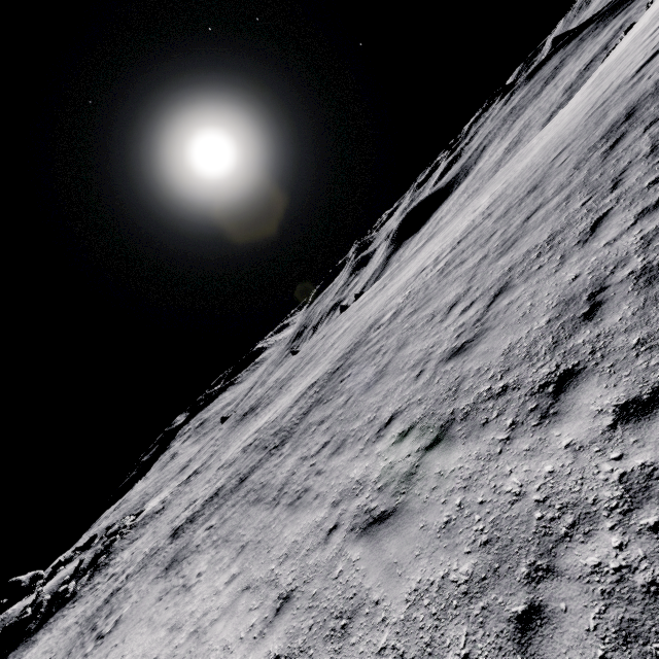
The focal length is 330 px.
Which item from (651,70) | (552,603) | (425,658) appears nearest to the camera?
(552,603)

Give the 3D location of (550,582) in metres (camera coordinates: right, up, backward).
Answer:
(1.92, -2.20, -2.87)

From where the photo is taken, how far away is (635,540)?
8.58 ft

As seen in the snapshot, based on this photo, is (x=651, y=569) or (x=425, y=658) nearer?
(x=651, y=569)

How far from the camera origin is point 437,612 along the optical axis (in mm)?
3473

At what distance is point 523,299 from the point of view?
22.2 feet

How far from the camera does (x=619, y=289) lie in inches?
187

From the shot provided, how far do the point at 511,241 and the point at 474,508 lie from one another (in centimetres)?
843

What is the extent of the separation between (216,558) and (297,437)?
4998mm

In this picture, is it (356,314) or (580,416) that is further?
(356,314)

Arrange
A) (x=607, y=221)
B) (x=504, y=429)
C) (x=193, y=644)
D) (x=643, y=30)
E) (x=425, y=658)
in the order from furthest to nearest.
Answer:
(x=643, y=30), (x=193, y=644), (x=607, y=221), (x=504, y=429), (x=425, y=658)

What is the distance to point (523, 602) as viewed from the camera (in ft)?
9.55

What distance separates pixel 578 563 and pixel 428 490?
2.28 meters

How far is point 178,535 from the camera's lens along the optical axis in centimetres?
1769

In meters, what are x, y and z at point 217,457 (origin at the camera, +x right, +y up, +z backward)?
(-10.69, -12.27, -31.53)

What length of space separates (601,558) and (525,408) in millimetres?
2126

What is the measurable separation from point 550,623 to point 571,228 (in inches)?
291

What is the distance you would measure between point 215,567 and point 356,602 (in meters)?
7.29

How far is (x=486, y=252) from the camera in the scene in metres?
11.1

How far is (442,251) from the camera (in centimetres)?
1809

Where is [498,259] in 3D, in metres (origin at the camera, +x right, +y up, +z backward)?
(4.96, 2.04, -9.66)

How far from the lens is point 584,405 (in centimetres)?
389

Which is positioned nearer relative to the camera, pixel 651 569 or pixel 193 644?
pixel 651 569
